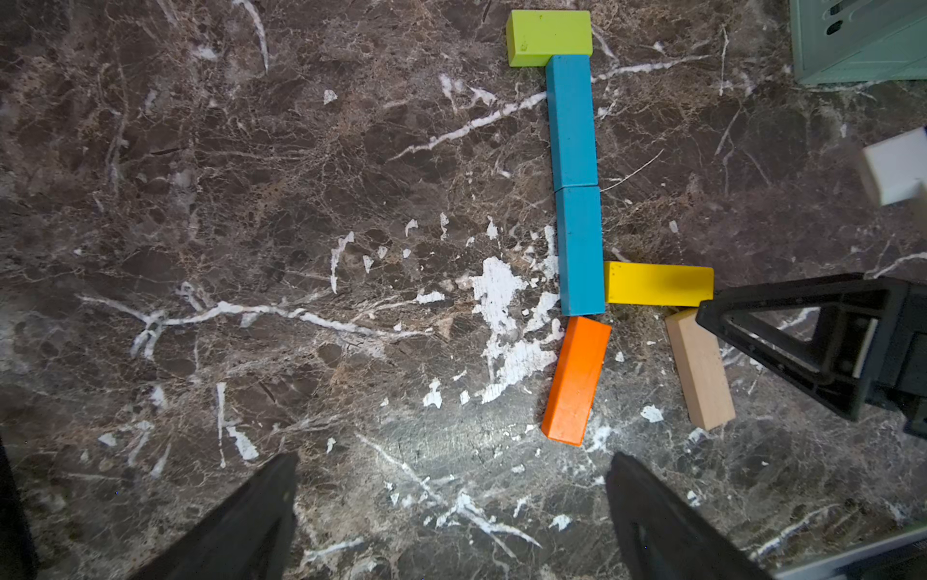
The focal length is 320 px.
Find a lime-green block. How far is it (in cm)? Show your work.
Location: (542, 33)
Edges: (506, 38), (591, 38)
Size in the image = 591 - 506 = 85 px
True size ≈ 6.4 cm
Depth = focal length * true size / size in the image = 320 * 6.4 / 85 = 24.1 cm
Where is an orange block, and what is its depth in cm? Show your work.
Location: (581, 361)
Edges: (560, 441), (591, 320)
Size in the image = sqrt((591 - 560)^2 + (441 - 320)^2) = 125 px
True size ≈ 9.0 cm
Depth = focal length * true size / size in the image = 320 * 9.0 / 125 = 23.0 cm
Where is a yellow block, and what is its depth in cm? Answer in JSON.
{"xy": [654, 284], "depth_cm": 25.1}
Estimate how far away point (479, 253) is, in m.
0.25
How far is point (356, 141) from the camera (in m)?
0.23
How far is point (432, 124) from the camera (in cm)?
24.2
